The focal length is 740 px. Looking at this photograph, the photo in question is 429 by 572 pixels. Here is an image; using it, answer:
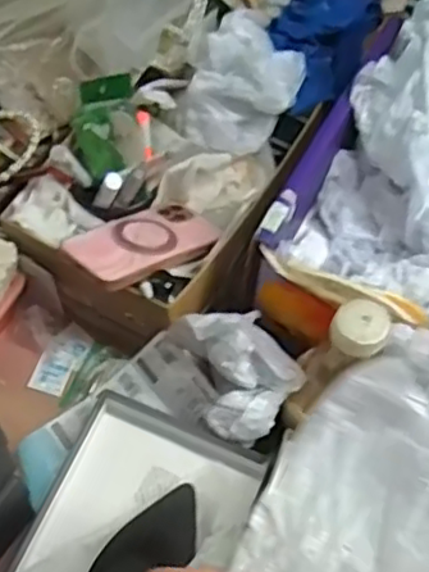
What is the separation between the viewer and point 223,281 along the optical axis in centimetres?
68.6

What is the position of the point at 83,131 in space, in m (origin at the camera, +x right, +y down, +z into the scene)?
(-0.123, -0.142, 0.715)

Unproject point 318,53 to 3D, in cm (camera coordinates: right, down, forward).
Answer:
(9.7, -21.8, 75.9)

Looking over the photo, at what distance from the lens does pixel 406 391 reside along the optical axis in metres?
0.397

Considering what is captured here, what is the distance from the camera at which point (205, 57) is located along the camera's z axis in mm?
726

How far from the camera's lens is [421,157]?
2.043 feet

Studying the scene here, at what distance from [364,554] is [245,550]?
0.191ft

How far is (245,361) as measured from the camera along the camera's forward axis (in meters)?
0.605

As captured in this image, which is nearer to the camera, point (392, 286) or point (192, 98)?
point (392, 286)

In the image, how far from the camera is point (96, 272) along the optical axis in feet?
2.026

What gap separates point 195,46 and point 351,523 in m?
0.513

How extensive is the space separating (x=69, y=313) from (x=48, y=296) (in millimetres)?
26

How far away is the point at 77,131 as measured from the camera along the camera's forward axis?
71.9cm

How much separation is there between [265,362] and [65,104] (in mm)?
328

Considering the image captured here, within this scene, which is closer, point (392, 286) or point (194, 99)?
point (392, 286)

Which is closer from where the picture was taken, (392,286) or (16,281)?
(392,286)

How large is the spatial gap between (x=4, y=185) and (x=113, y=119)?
4.50 inches

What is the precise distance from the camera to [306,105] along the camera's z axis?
752mm

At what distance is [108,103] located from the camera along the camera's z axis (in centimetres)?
68.7

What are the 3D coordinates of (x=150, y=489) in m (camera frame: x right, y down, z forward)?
(-0.057, 0.180, 0.641)

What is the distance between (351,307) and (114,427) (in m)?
0.246
